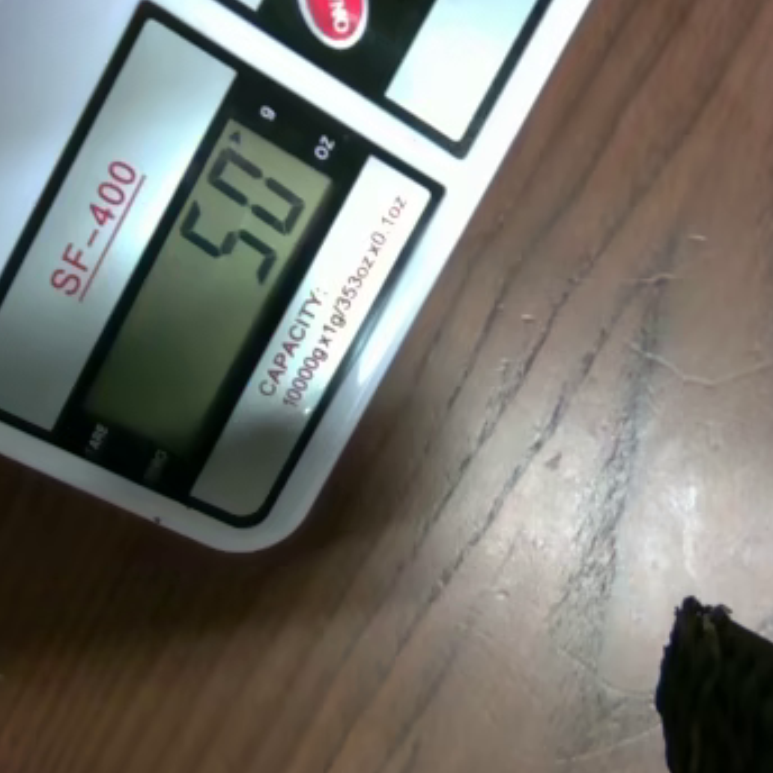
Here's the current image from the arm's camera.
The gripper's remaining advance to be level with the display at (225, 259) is 2 in.
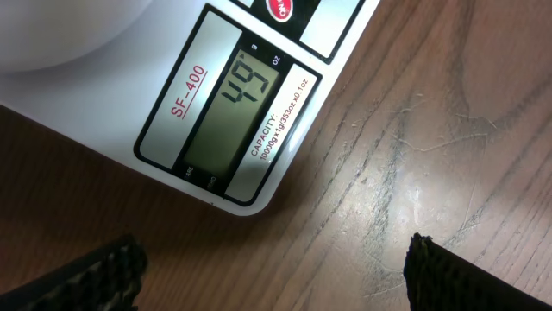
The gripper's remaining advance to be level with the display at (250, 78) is 2 in.
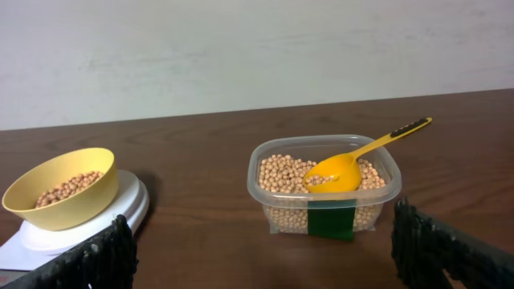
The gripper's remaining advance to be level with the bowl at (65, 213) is 6 in.
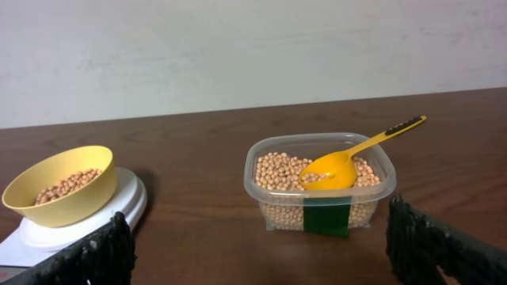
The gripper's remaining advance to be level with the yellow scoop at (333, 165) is 8 in.
